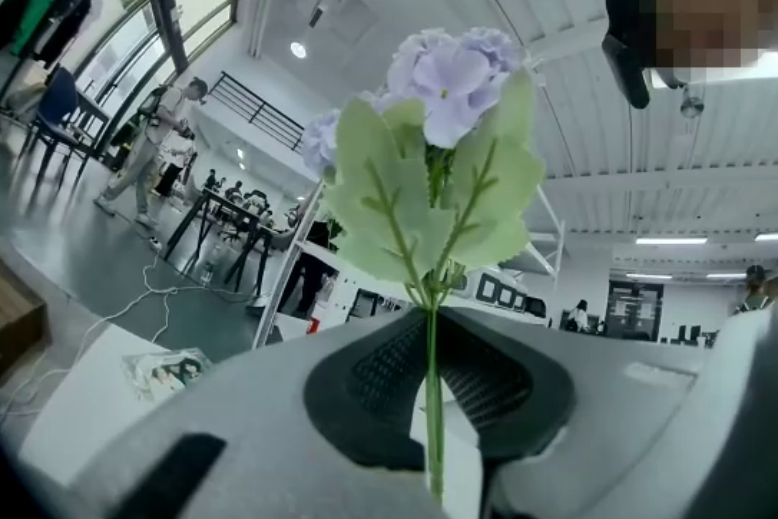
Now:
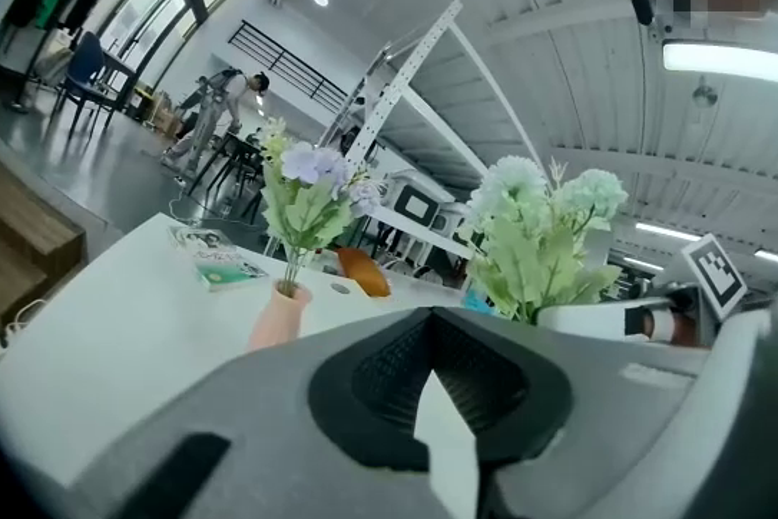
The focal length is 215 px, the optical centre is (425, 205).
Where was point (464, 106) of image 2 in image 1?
hidden
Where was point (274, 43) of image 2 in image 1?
[254, 95]
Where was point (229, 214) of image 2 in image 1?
[211, 281]
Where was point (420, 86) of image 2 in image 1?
hidden
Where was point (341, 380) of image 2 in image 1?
on the gripper
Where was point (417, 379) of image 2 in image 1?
on the gripper
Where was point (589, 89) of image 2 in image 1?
[576, 119]
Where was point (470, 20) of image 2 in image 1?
hidden
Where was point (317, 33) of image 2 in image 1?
[296, 86]
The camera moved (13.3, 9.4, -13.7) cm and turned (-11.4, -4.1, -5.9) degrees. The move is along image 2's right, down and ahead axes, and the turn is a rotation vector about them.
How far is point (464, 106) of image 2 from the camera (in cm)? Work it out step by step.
Same point in image 1: hidden, so can't triangulate
Depth: about 133.8 cm
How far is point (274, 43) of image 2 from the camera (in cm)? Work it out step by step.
Same point in image 1: (254, 95)
Lens distortion: too large to triangulate
Depth: about 392.0 cm
